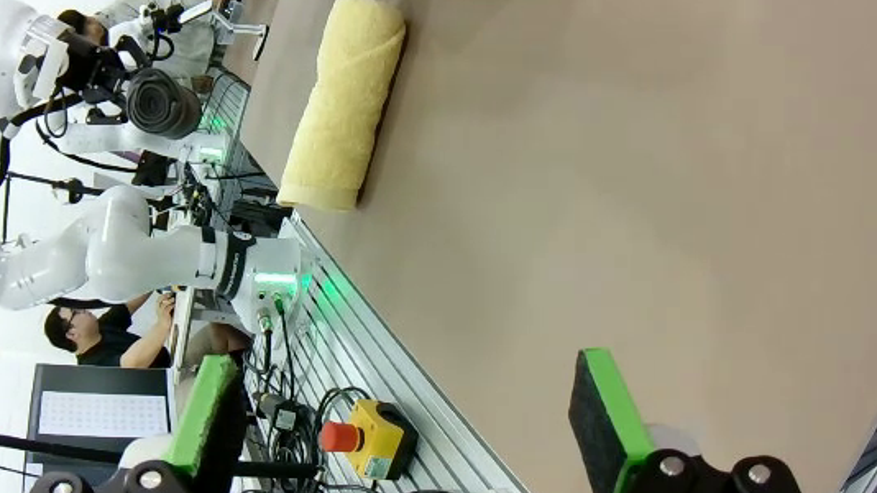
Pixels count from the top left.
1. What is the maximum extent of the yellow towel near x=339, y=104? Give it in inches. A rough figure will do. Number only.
8
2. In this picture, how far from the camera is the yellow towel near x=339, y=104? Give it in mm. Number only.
559
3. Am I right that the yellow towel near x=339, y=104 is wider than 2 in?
Yes
